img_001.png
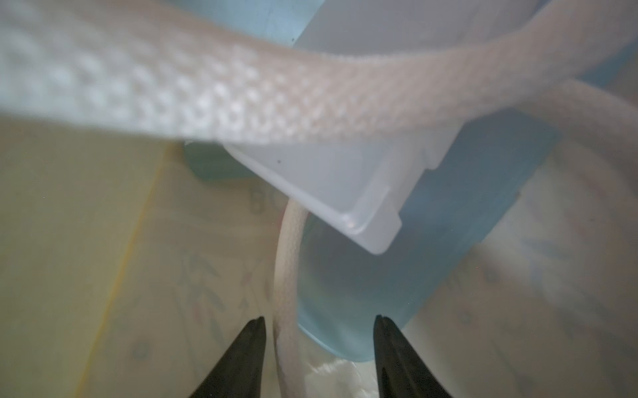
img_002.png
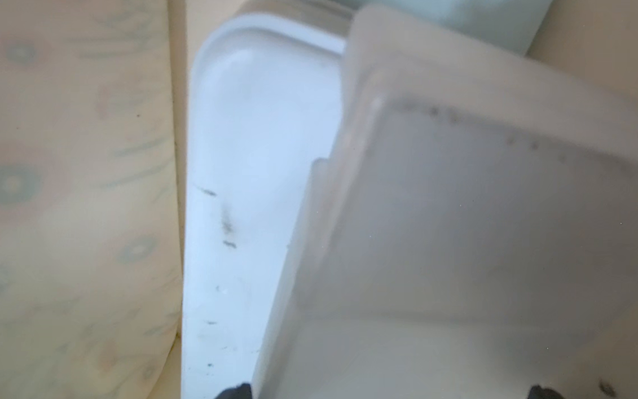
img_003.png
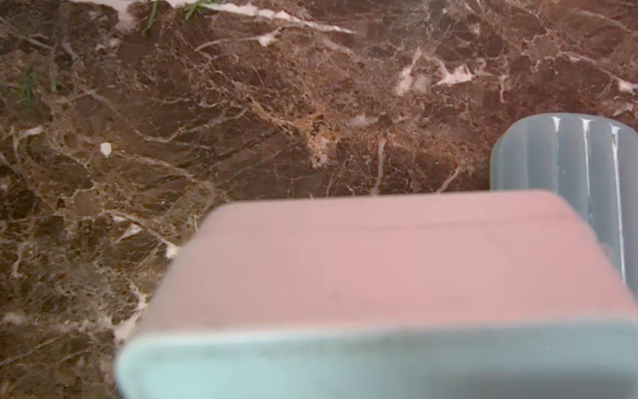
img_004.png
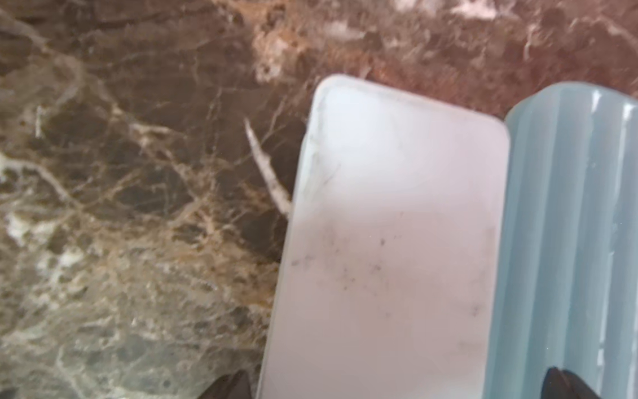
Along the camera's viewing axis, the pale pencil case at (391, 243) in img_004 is 10.3 cm out.
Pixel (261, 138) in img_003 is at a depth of 20.3 cm.
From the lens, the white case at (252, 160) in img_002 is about 8.3 cm away.
